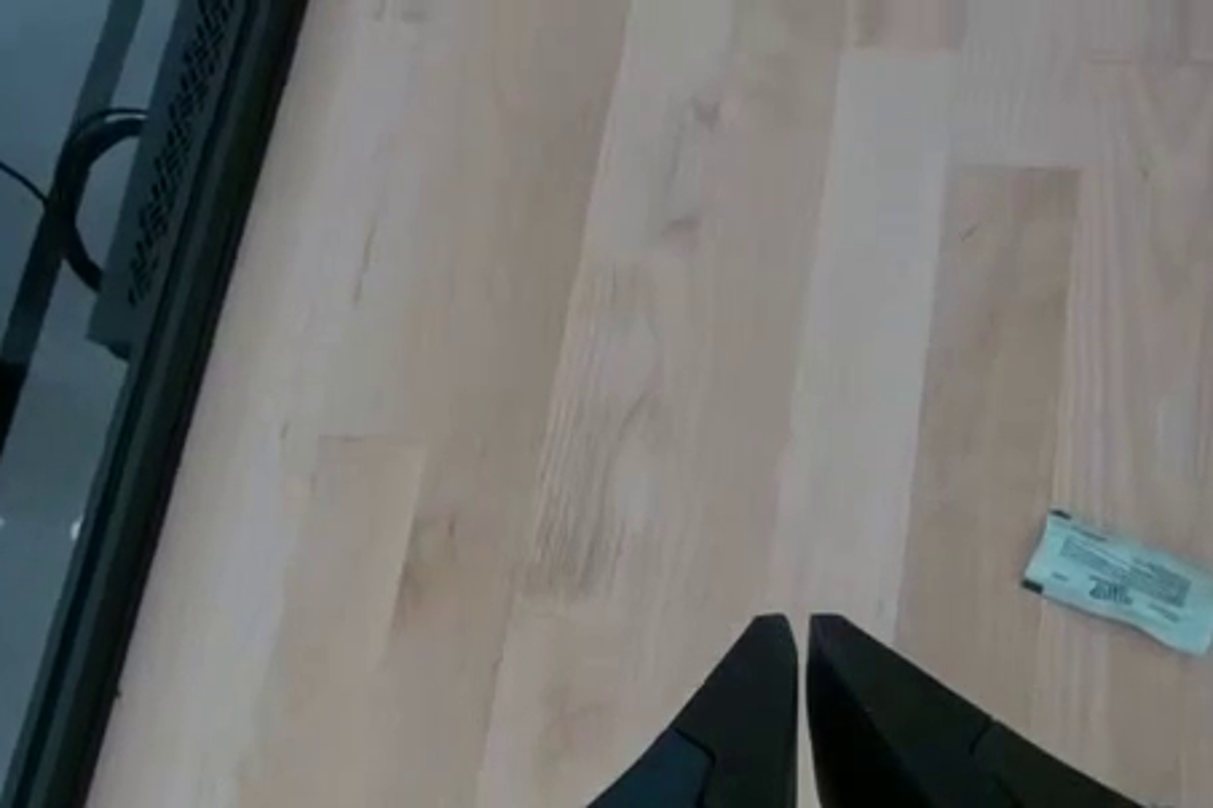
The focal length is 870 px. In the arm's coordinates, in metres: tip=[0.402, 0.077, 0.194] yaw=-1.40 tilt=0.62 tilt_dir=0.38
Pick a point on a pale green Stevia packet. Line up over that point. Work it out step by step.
Pale green Stevia packet: at (1093, 571)
Spot straight below the gripper: (828, 689)
Gap right in the picture ≈ 0.090 m
Gap up in the picture ≈ 0.037 m
Picture right, in the arm's axes = (cos(yaw), sin(yaw)) = (cos(-1.40), sin(-1.40)) = (0.170, -0.985)
Picture up, in the arm's axes = (-sin(yaw), cos(yaw)) = (0.985, 0.170)
Move = gap right × picture right + gap up × picture up = 0.090 × (0.170, -0.985) + 0.037 × (0.985, 0.170) = (0.052, -0.082) m
Target = tip + move = (0.402, 0.077) + (0.052, -0.082) = (0.454, -0.005) m
Distance to move = √(0.052² + (-0.082)²) = 0.097 m
Lined up already (within 0.02 m)? 0.097 ≥ 0.02, so no
